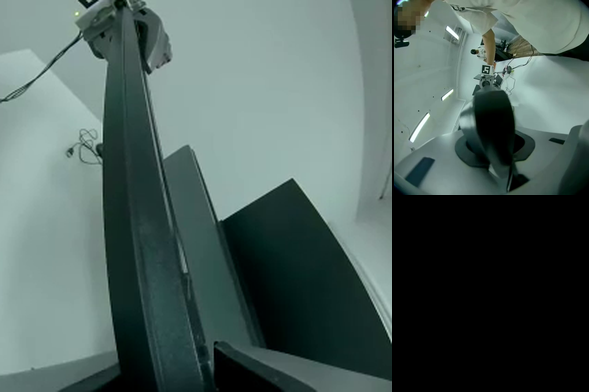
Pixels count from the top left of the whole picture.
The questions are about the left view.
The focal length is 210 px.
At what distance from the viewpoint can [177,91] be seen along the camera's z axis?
138.5 cm

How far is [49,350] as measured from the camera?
0.707 feet

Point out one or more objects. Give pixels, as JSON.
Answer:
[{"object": "keyboard", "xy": [140, 230]}]

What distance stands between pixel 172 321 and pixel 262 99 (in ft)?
5.688

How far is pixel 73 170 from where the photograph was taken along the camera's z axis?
49.4 centimetres

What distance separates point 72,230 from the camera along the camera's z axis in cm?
39.4

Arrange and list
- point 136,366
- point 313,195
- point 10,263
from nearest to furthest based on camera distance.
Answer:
point 136,366 < point 10,263 < point 313,195

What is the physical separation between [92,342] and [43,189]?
31.5 cm

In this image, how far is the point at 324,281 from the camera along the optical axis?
346 mm

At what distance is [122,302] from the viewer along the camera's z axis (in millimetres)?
72

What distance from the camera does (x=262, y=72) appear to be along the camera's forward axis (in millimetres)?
1393

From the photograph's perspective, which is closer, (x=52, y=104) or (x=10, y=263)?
(x=10, y=263)

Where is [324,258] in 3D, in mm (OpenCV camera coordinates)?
(266, 120, 373)

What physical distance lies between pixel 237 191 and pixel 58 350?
6.340 ft

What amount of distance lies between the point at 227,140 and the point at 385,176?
8.472 feet

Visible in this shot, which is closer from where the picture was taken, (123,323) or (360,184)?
(123,323)

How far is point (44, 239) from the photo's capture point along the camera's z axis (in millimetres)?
325

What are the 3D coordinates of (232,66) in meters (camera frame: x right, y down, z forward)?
(0.240, -0.887, 1.340)
